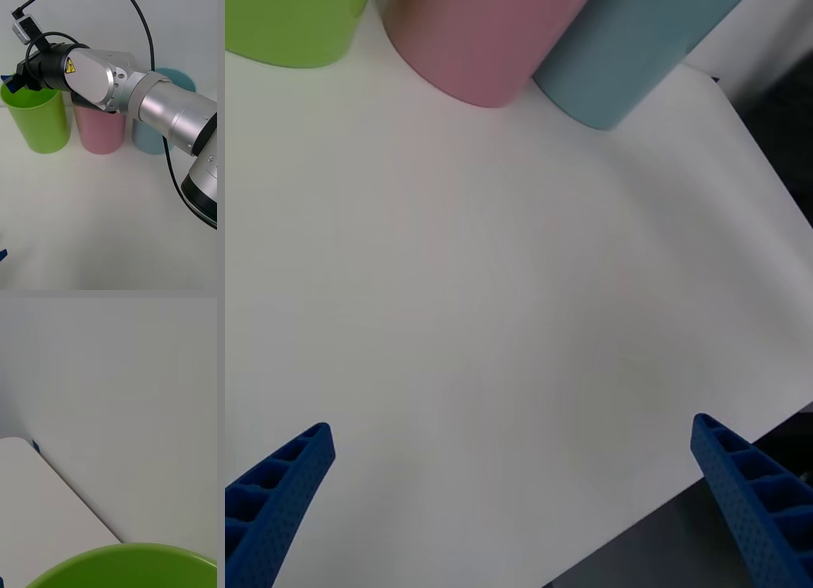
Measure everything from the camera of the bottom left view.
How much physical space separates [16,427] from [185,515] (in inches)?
19.62

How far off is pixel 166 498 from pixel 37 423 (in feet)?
1.08

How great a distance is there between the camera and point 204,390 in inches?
10.67

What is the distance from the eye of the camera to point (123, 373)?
356 mm

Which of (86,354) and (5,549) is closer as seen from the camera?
(86,354)

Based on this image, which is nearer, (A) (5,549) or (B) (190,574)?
(B) (190,574)

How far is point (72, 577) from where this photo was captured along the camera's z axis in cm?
21.9

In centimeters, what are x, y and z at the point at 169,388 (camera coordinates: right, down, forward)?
(5.1, -4.4, 30.4)

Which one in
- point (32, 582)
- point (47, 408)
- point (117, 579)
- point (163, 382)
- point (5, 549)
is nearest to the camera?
point (32, 582)

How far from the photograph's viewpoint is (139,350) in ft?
1.06

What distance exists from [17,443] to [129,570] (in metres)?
0.50

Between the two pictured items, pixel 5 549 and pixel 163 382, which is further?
pixel 5 549

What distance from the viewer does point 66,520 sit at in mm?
530

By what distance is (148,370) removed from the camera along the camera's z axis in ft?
1.05

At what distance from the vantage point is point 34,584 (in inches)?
8.11

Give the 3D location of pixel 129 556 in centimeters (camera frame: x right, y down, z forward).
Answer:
(1.3, 7.1, 22.4)

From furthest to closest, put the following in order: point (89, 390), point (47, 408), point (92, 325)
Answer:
point (47, 408), point (89, 390), point (92, 325)

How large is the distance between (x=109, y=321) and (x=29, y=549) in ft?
1.03

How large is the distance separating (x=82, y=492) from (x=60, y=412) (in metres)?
0.14

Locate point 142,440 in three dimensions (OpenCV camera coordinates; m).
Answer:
(0.034, -0.002, 0.372)

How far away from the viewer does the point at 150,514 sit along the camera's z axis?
0.41 m

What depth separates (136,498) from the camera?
1.410ft

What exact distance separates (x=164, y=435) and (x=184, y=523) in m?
0.10
